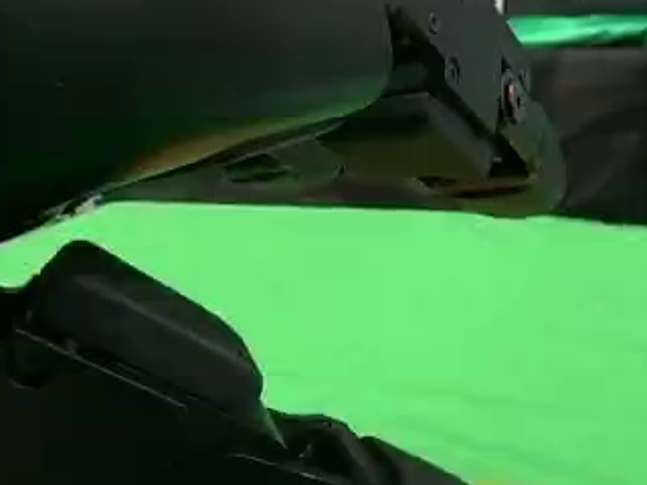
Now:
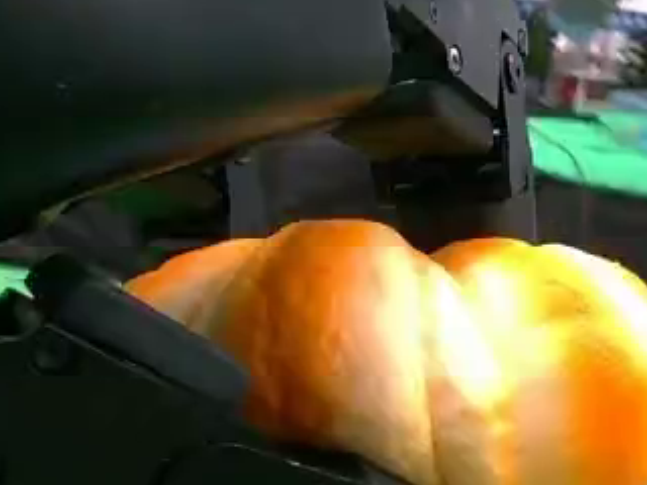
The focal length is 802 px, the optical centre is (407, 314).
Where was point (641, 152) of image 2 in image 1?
out of view
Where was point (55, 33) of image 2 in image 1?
on the gripper
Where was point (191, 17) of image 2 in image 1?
on the gripper
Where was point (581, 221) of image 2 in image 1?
out of view
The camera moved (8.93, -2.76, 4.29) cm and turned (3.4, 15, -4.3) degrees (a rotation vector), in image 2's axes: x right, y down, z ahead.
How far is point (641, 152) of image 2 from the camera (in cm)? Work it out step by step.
Match in image 1: out of view, so can't triangulate
Depth by eye ≈ 99.7 cm
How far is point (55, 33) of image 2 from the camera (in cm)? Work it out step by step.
Match in image 1: it moves with the camera, so can't triangulate
Depth by eye ≈ 6.2 cm
